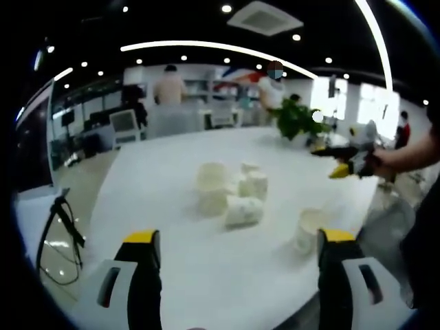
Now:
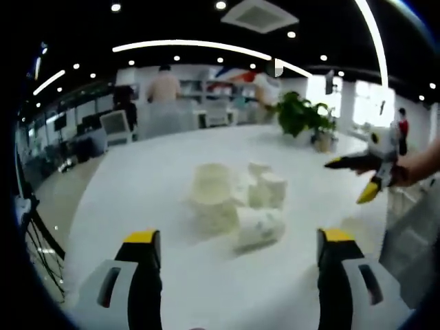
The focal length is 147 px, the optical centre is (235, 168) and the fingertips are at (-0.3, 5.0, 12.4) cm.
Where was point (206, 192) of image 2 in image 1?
[207, 184]
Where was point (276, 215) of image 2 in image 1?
[256, 202]
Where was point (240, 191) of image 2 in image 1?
[233, 184]
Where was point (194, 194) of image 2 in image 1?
[198, 186]
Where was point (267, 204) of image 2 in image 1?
[253, 195]
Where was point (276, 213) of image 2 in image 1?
[257, 201]
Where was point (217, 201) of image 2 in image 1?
[214, 191]
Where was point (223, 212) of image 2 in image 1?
[217, 199]
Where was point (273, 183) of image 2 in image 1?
[259, 179]
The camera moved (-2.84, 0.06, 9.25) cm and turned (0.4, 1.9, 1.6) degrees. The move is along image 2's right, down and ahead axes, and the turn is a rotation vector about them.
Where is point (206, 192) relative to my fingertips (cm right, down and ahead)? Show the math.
Same point in image 1: (207, 184)
Lens distortion: small
Without the rotation = (207, 184) rotated by (-0.4, -1.9, -1.6) degrees = (202, 186)
Disparity in y = 186 − 192 = -6 px, too small to triangulate
Depth by eye ≈ 24.0 cm
Right of the camera ≈ -4.9 cm
Down from the camera ≈ 3.9 cm
Offset = (right, down, depth) − fingertips = (-4.9, 3.9, 24.0) − (-0.3, 5.0, 12.4) = (-4.6, -1.1, 11.6) cm
Between the fingers? no
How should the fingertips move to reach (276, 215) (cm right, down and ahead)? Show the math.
Same point in image 1: (256, 202)
Lens distortion: too large to triangulate
Depth by eye ≈ 23.0 cm
Right of the camera ≈ 6.9 cm
Down from the camera ≈ 7.8 cm
Offset = (right, down, depth) − fingertips = (6.9, 7.8, 23.0) − (-0.3, 5.0, 12.4) = (7.2, 2.8, 10.6) cm
Between the fingers? no
